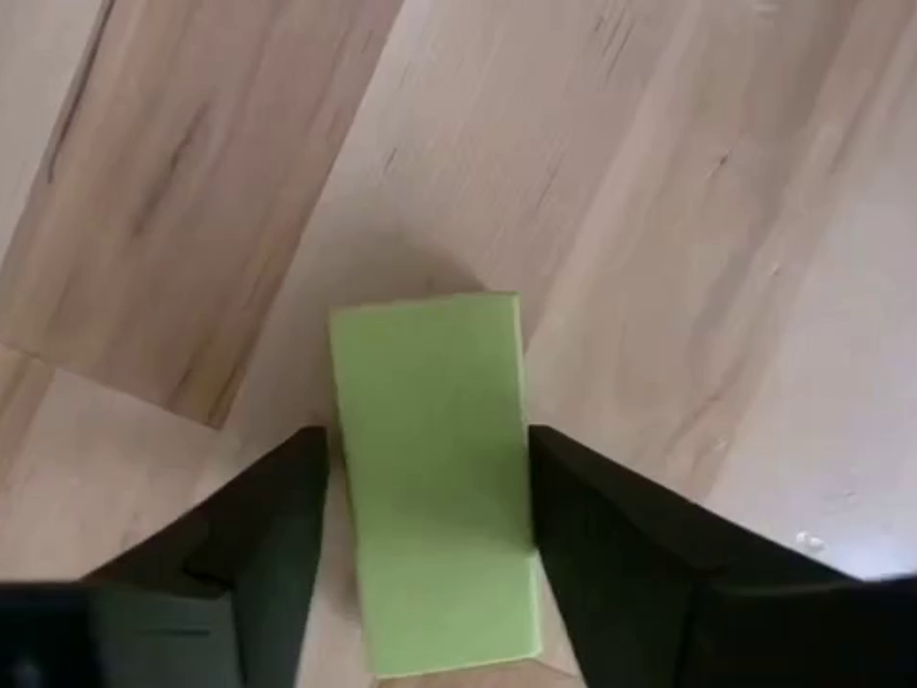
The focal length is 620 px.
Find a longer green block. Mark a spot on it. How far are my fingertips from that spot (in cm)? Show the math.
Where the fingertips would meet: pixel (433, 451), depth: about 10.9 cm
Longer green block: pixel (426, 354), depth: about 9.3 cm
Ahead = object depth - fingertip depth = 9.3 - 10.9 = -1.6 cm
Right of the fingertips: about -0.3 cm
Down from the fingertips: about -1.7 cm
Straight-line distance = sqrt(ahead^2 + right^2 + down^2) = sqrt((-1.6)^2 + (-0.3)^2 + (-1.7)^2) = 2.4 cm
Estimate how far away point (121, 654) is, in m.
0.037
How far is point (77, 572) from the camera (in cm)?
10.8
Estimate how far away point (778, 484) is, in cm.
11.6
